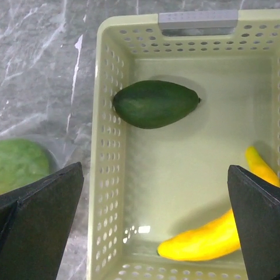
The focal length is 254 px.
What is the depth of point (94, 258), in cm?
25.8
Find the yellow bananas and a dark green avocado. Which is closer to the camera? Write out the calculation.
Yellow bananas: at (216, 233), depth ~ 25.4 cm
Dark green avocado: at (155, 104), depth ~ 28.0 cm
Compare the depths: 25.4 < 28.0
Closer: yellow bananas
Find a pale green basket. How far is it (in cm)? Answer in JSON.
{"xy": [111, 152], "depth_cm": 29.8}
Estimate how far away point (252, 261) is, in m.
0.108
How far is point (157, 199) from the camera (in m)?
0.329
